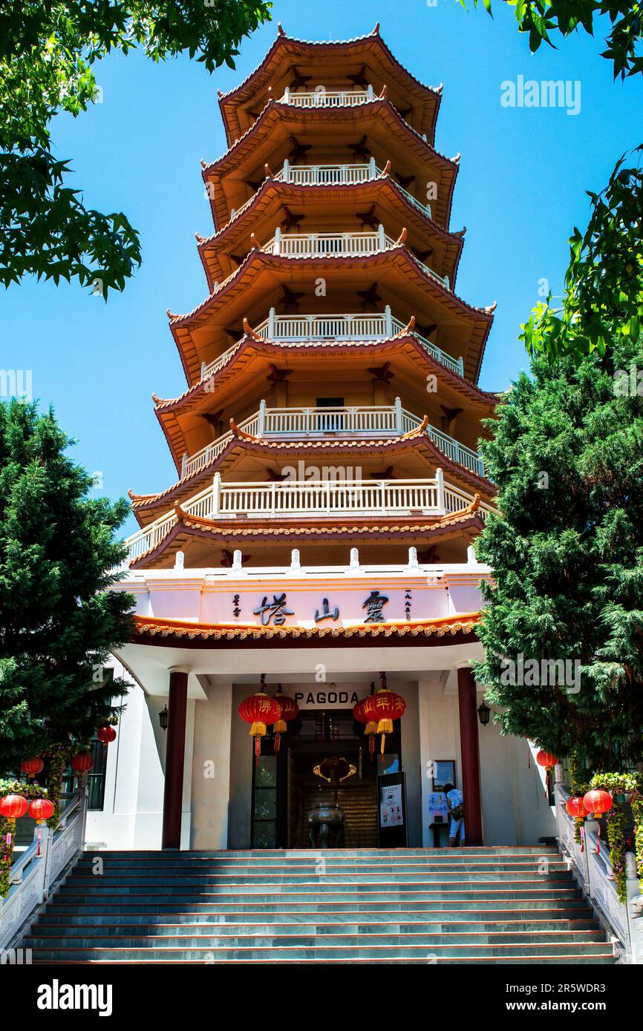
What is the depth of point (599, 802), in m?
9.578
